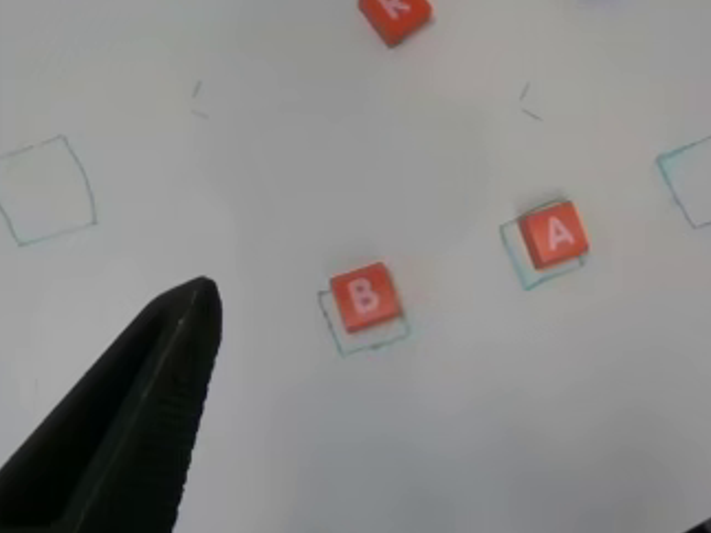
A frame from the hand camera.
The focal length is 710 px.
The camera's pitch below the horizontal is 80°.
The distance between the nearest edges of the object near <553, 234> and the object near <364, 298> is 78 mm.
